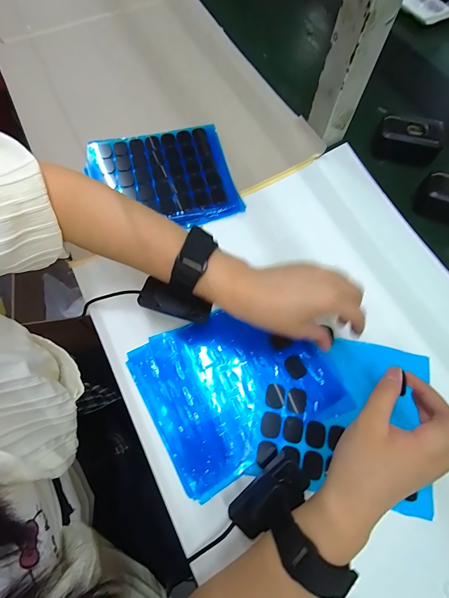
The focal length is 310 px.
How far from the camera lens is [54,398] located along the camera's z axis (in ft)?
0.851

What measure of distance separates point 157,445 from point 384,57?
0.792m

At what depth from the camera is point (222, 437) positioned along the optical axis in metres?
0.299

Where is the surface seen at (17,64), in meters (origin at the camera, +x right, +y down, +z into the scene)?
(-0.388, -0.441, 0.586)

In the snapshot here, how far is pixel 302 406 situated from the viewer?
0.312m

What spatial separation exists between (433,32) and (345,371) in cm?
66.7

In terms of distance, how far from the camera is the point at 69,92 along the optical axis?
2.182 feet

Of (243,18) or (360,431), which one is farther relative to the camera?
(243,18)

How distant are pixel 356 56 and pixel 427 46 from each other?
16.42 inches

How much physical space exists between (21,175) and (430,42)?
0.744 meters

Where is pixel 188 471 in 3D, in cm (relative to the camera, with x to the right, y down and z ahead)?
(-3.3, 16.3, 28.7)

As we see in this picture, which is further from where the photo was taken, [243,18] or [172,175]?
[243,18]

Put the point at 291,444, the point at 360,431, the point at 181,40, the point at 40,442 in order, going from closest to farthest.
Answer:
the point at 360,431 < the point at 40,442 < the point at 291,444 < the point at 181,40

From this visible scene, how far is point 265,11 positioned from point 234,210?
829mm

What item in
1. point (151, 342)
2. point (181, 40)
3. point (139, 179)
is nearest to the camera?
point (151, 342)

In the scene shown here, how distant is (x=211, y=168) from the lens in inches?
16.45

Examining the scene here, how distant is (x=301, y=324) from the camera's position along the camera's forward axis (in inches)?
9.98

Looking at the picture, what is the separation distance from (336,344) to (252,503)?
177 mm

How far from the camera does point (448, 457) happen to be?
0.189m

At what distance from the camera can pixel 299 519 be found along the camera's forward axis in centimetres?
21.4

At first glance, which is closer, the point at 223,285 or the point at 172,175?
the point at 223,285

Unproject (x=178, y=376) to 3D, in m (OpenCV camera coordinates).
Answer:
(-0.048, 0.082, 0.319)

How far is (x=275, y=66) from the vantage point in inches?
38.29
